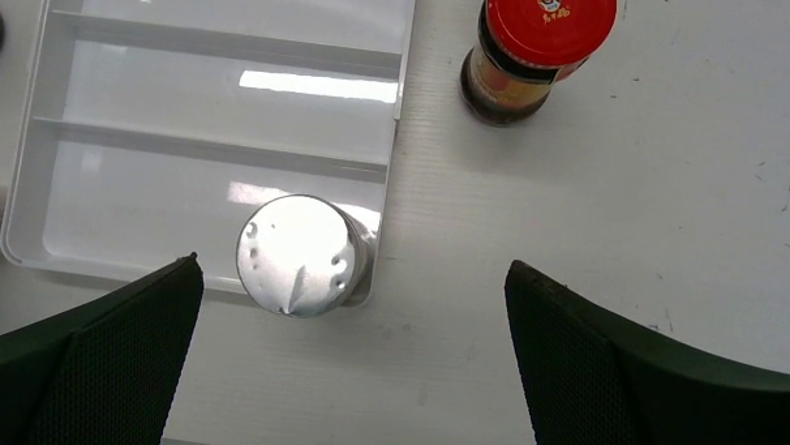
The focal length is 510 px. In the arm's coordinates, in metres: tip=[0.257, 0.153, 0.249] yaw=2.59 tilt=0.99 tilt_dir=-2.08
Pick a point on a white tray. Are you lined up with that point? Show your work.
White tray: at (220, 58)
Where the gripper would land, going straight down: (385, 269)
Error right in the picture ≈ -0.129 m
Error up in the picture ≈ 0.162 m
Picture right, in the arm's axes = (cos(yaw), sin(yaw)) = (cos(2.59), sin(2.59)) = (-0.852, 0.524)
Picture up, in the arm's axes = (-sin(yaw), cos(yaw)) = (-0.524, -0.852)
Move = error right · picture right + error up · picture up = -0.129 · (-0.852, 0.524) + 0.162 · (-0.524, -0.852) = (0.025, -0.206) m
Goal = tip + move = (0.257, 0.153) + (0.025, -0.206) = (0.282, -0.053) m
Distance to move = √(0.025² + (-0.206)²) = 0.208 m
Lined up (within 0.02 m)? 0.208 ≥ 0.02, so no
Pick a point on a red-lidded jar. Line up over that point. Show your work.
Red-lidded jar: at (548, 15)
Where the gripper would land, going straight down: (385, 269)
Error right in the picture ≈ 0.088 m
Error up in the picture ≈ 0.130 m
Picture right, in the arm's axes = (cos(yaw), sin(yaw)) = (cos(2.59), sin(2.59)) = (-0.852, 0.524)
Picture up, in the arm's axes = (-sin(yaw), cos(yaw)) = (-0.524, -0.852)
Move = error right · picture right + error up · picture up = 0.088 · (-0.852, 0.524) + 0.130 · (-0.524, -0.852) = (-0.143, -0.065) m
Goal = tip + move = (0.257, 0.153) + (-0.143, -0.065) = (0.114, 0.088) m
Distance to move = √((-0.143)² + (-0.065)²) = 0.157 m
Lined up to begin with (within 0.02 m)? 0.157 ≥ 0.02, so no
